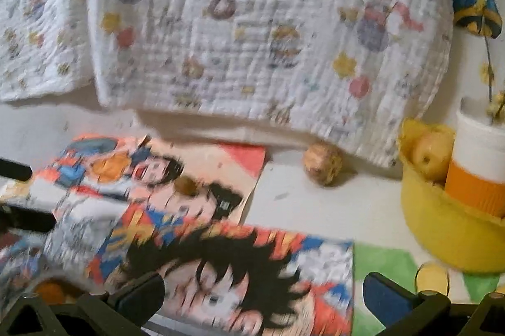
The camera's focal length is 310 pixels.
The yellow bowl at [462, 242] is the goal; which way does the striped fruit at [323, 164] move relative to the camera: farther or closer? Closer
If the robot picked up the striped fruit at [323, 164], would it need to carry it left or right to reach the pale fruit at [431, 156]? Right
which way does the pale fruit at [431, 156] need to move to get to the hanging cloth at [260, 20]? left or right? Left
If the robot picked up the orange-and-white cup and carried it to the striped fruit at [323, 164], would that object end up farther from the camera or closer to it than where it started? Farther
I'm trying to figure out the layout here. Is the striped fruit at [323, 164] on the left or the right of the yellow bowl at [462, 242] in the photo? Left
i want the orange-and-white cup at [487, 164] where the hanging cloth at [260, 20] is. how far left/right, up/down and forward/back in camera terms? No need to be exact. 208 millimetres left, then 181 millimetres up, then 95 millimetres forward
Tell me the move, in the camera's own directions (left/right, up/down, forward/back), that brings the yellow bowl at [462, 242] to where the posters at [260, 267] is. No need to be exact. 188 millimetres left, then 25 millimetres down, then 48 millimetres forward
